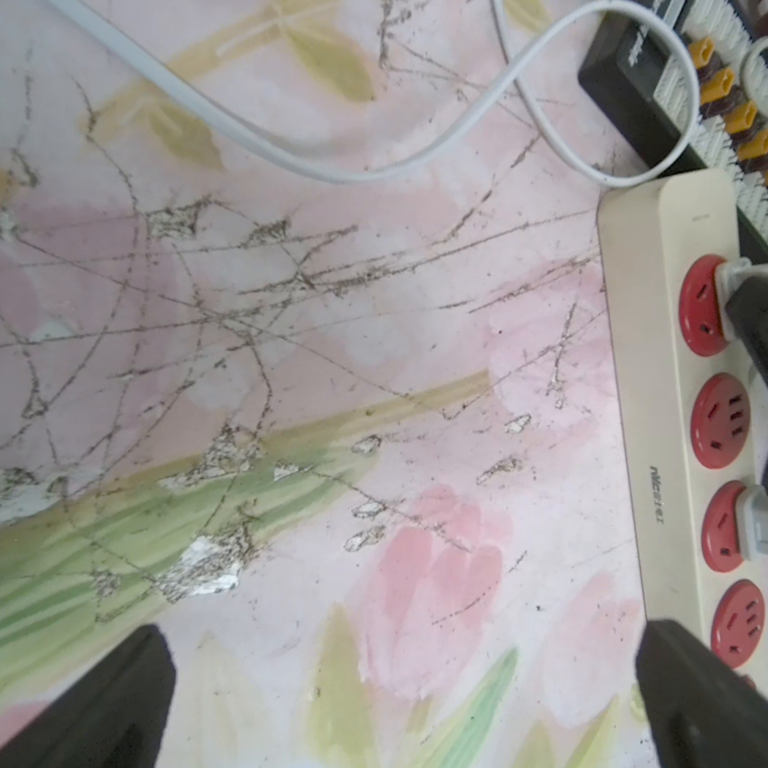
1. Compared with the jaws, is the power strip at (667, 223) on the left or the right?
right
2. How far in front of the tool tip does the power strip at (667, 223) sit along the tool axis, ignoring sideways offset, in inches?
roughly 4.8 inches
